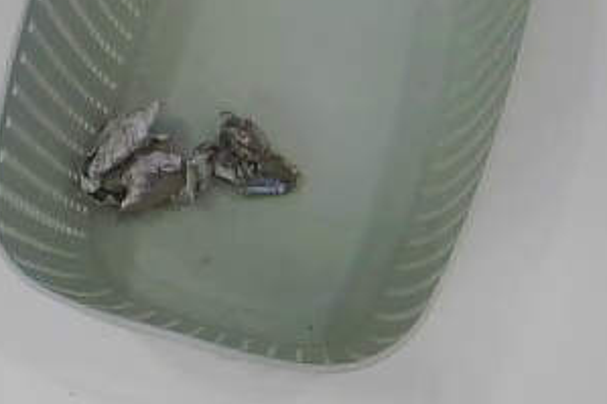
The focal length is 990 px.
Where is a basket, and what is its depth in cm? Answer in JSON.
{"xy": [352, 19], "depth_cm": 41.0}
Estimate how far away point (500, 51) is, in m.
0.345
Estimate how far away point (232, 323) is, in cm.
39.7
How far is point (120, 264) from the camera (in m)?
0.402
